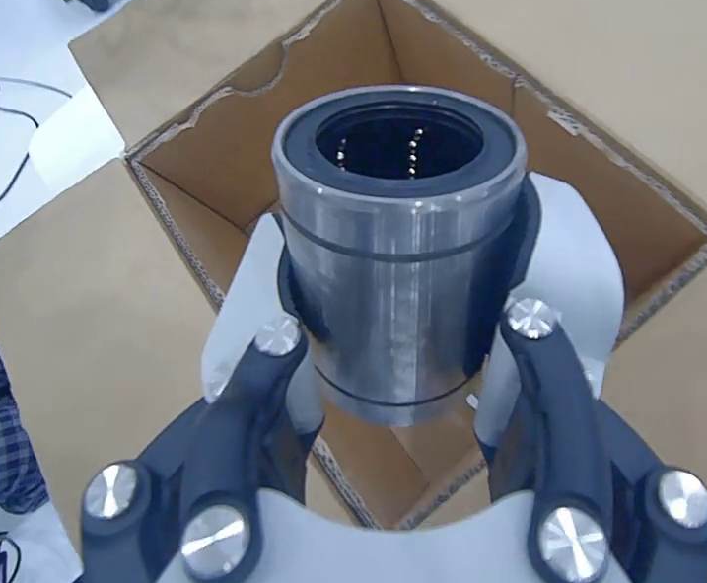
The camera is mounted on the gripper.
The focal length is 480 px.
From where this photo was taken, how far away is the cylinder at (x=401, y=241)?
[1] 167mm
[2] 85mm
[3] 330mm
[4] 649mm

[2]

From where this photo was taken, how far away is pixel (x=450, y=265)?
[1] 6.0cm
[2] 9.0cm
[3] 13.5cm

[2]

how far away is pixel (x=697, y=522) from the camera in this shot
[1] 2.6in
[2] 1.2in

[1]

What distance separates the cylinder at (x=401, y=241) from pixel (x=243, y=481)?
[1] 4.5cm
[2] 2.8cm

[1]

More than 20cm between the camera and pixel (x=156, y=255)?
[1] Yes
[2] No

[1]

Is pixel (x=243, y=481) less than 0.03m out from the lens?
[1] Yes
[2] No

[2]

